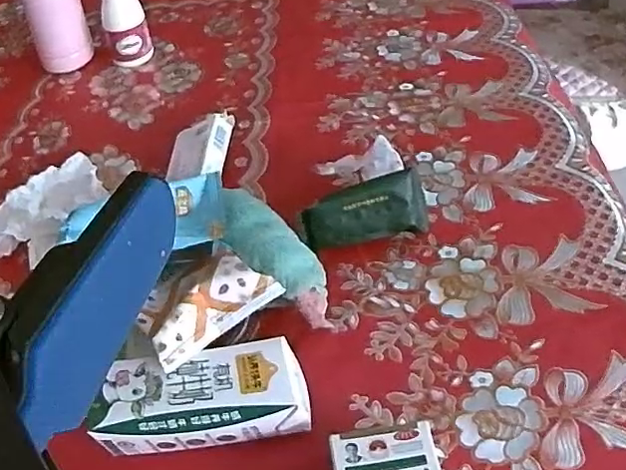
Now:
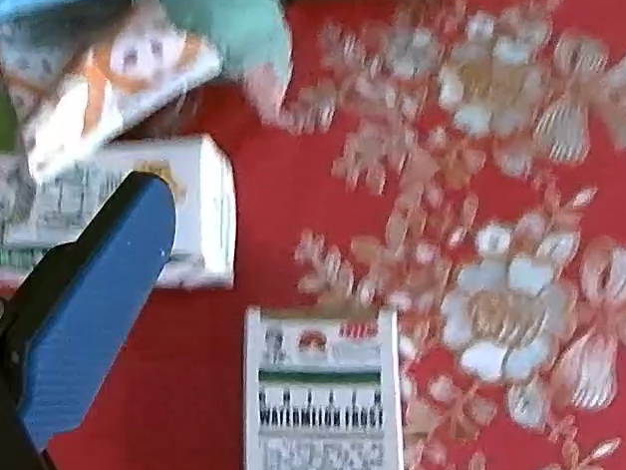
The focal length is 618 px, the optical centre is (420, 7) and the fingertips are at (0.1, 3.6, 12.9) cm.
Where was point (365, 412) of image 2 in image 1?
out of view
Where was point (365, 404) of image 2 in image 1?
out of view
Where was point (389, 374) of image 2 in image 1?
[431, 459]
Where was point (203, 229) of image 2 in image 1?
[293, 390]
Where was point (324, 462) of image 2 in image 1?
out of view
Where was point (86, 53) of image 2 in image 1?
[193, 288]
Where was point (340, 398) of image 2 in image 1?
out of view
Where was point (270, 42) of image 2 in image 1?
[313, 273]
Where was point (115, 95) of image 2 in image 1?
[214, 314]
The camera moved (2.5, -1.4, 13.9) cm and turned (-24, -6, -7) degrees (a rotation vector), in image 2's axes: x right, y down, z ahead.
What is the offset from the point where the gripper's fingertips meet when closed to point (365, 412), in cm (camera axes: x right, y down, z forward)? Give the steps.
Same point in image 1: out of view, so can't triangulate
Depth by eye ≈ 16.3 cm
Right of the camera ≈ -1.7 cm
Down from the camera ≈ 12.7 cm
Offset = (right, down, depth) - fingertips = (-1.7, 12.7, 16.3) - (0.1, 3.6, 12.9) = (-1.8, 9.1, 3.4) cm
Would closing now pinch that exact spot? no
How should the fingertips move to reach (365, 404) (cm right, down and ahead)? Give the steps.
Same point in image 1: out of view, so can't triangulate
Depth by eye ≈ 16.5 cm
Right of the camera ≈ -1.7 cm
Down from the camera ≈ 12.5 cm
Offset = (right, down, depth) - fingertips = (-1.7, 12.5, 16.5) - (0.1, 3.6, 12.9) = (-1.8, 8.9, 3.6) cm
Would closing now pinch that exact spot? no
